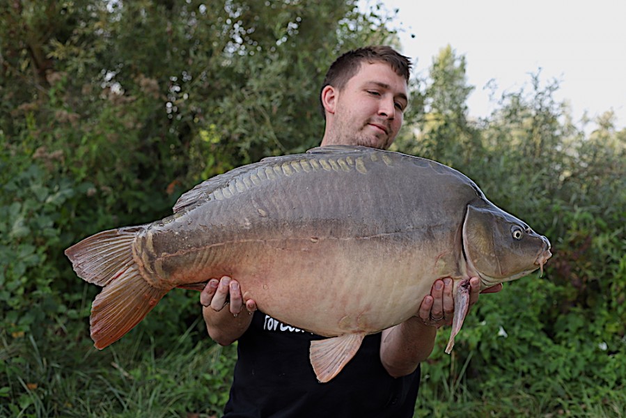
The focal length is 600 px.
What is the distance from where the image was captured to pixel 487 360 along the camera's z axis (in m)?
3.68

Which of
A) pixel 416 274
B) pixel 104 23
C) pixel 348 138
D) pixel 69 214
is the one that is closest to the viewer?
pixel 416 274

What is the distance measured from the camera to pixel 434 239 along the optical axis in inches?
56.5

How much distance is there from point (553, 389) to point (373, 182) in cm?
271

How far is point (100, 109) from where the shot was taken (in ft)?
13.9

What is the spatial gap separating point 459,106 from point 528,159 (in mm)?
667

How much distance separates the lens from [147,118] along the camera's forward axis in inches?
173

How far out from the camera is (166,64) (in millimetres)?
4512

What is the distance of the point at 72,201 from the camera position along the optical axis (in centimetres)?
364

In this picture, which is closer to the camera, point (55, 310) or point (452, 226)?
point (452, 226)

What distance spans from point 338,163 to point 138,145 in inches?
119

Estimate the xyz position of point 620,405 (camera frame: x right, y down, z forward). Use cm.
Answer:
(171, 110, 332)

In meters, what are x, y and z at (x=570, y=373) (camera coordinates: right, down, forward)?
(1.57, 1.00, 3.62)

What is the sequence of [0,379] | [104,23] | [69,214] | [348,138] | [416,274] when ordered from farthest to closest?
[104,23], [69,214], [0,379], [348,138], [416,274]

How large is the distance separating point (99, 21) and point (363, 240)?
145 inches

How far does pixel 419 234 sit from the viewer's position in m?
1.43

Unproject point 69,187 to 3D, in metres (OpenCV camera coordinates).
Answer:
(-1.45, -0.13, 3.54)

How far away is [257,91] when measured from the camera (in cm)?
416

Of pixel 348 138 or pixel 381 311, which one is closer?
pixel 381 311

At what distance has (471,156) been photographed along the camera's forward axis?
4.64 metres

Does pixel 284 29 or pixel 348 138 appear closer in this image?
pixel 348 138

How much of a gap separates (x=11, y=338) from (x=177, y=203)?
221 cm

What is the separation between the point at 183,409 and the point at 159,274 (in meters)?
2.07
